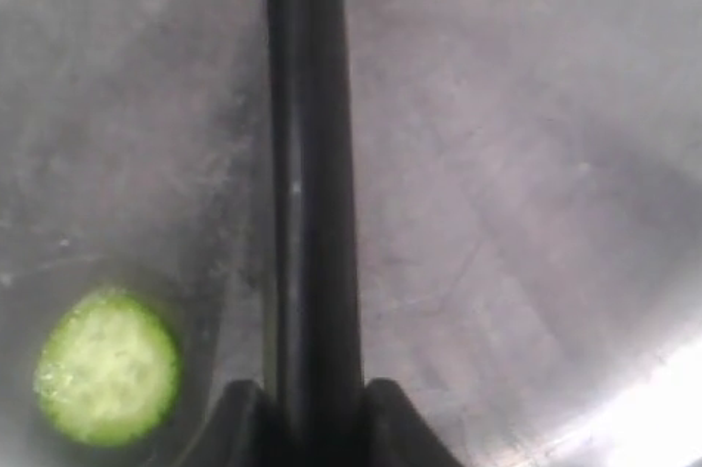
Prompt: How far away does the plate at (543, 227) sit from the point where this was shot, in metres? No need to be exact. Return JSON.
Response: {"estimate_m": 0.13}

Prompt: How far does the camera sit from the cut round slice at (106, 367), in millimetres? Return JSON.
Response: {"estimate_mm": 126}

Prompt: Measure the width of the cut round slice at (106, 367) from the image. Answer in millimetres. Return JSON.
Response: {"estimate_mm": 25}

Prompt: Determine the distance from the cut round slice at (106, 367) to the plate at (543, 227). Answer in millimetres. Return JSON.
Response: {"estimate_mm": 82}

